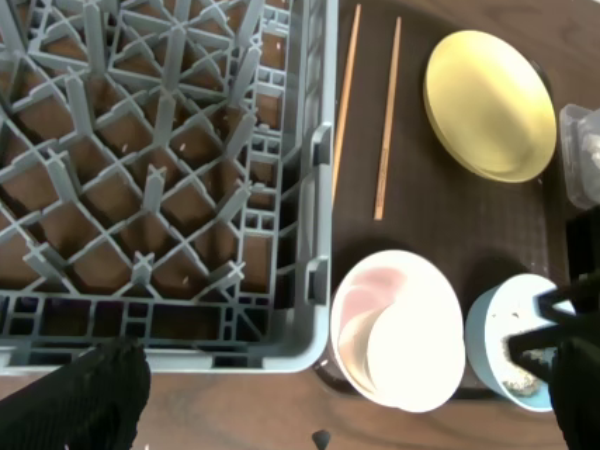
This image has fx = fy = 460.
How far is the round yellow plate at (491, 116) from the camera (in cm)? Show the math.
Actual span ≈ 18.3 cm
Edges: (433, 51), (546, 163)
Apparent span = √((546 - 433)² + (163 - 51)²) = 159 px
Depth = focal length × actual span / apparent span = 460 × 18.3 / 159 = 52.9 cm
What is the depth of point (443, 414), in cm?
41.0
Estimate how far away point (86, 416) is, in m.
0.075
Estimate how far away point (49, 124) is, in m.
0.334
